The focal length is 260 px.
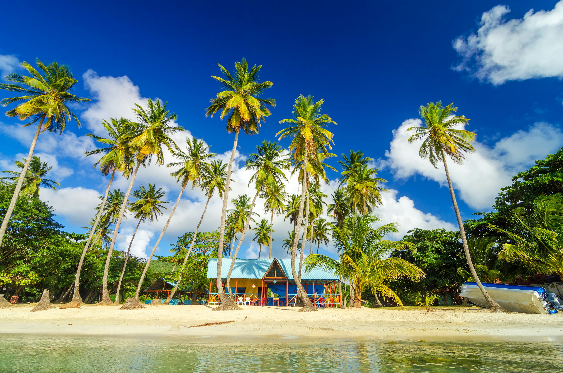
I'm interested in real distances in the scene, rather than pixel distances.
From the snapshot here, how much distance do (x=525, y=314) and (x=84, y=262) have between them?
37368mm

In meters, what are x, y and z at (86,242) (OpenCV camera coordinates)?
(-20.67, 5.95, 27.77)

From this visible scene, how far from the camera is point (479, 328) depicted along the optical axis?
11.3m

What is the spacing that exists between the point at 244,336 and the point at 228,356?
4.10 m

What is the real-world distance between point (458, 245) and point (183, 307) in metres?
26.1

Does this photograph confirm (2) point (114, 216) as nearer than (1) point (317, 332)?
No

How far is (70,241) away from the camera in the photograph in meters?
29.8

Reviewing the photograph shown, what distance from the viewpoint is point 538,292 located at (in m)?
13.8

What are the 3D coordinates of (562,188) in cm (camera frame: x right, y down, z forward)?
(2042, 15, 1906)

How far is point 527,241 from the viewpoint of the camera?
15.8m

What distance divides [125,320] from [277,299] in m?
14.9

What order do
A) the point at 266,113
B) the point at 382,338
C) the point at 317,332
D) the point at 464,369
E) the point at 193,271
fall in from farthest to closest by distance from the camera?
the point at 193,271
the point at 266,113
the point at 317,332
the point at 382,338
the point at 464,369

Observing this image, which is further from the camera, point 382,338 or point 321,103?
point 321,103

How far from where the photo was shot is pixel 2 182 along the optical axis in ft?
75.0

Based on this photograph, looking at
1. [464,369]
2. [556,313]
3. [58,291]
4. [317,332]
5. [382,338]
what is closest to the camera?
[464,369]

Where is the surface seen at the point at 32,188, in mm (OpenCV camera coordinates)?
(-25562, 165, 26859)

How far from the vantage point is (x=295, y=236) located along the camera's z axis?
1792 cm

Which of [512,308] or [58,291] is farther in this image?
[58,291]

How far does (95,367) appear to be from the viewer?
430cm

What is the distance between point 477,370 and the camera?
423 centimetres

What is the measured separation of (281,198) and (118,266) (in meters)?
22.6

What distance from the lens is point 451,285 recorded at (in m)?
26.9

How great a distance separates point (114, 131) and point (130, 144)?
4281 millimetres
